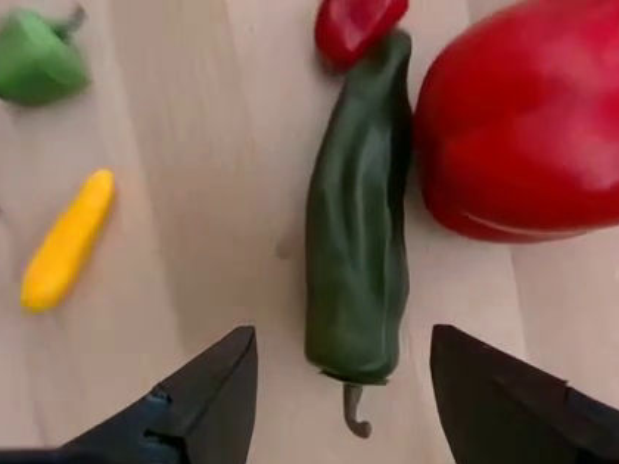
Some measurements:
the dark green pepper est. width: 3 cm
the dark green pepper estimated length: 15 cm
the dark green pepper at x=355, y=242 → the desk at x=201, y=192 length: 8 cm
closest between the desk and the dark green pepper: the dark green pepper
